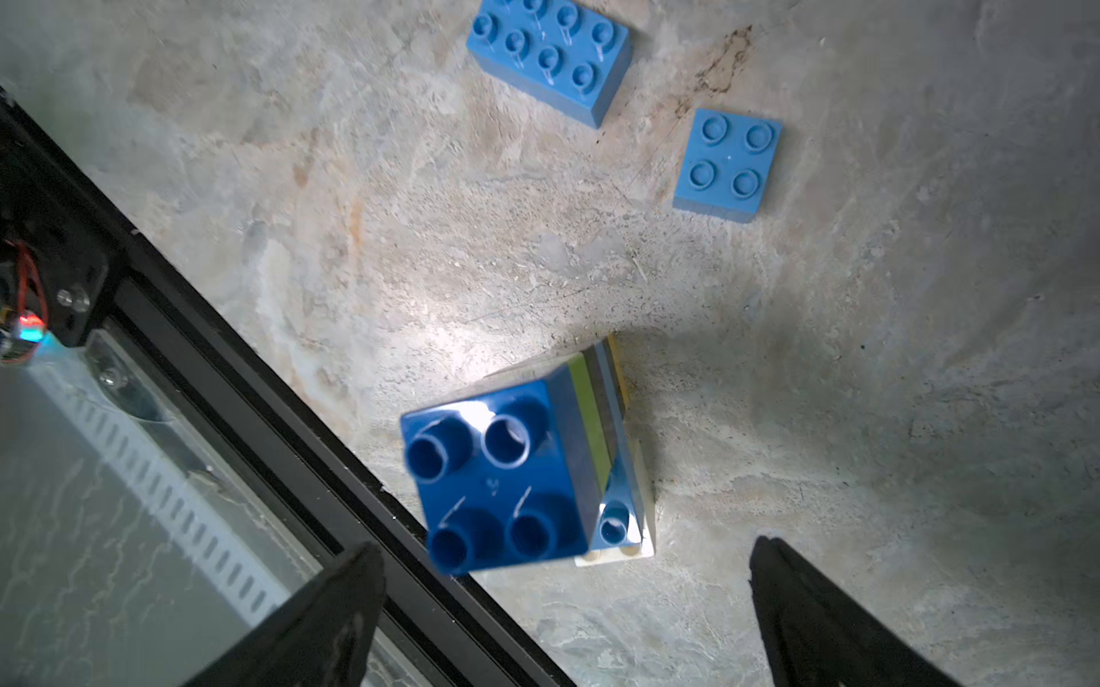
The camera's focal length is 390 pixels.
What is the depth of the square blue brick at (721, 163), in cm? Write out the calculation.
Actual size ≈ 3.2 cm
Edges: (685, 154), (768, 175)
Size in the image = √((768 − 685)² + (175 − 154)²) = 86 px
Distance = focal length × actual size / size in the image = 390 × 3.2 / 86 = 14.5 cm
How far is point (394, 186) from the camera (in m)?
0.194
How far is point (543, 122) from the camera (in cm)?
17.6
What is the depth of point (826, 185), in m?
0.157
